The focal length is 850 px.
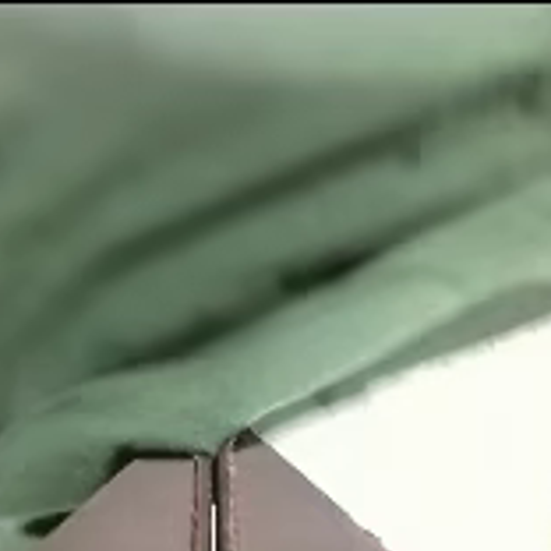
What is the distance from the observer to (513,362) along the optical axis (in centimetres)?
44.1

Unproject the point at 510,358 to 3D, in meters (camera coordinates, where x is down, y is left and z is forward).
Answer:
(0.043, -0.119, 0.439)

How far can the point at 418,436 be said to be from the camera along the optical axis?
1.336 feet

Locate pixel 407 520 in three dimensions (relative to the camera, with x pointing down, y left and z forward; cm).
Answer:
(11.9, -6.4, 40.9)

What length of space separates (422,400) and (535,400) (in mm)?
84

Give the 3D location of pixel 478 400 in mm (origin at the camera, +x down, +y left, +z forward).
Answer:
(63, -101, 429)

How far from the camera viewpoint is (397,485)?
403 mm

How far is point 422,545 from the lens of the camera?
1.369ft

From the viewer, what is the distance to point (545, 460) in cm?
46.7

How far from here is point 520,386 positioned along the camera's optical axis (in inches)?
17.59

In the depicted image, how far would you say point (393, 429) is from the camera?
397 millimetres

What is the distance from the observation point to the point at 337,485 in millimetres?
378

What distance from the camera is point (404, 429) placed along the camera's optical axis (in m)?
0.401
